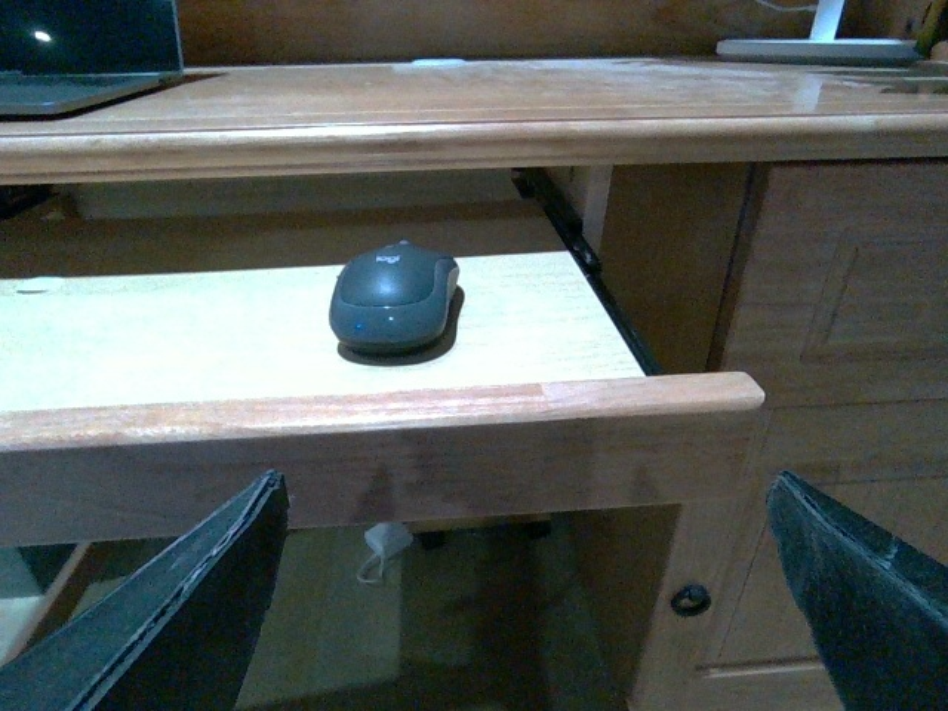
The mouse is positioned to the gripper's left.
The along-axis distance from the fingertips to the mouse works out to 168 millimeters.
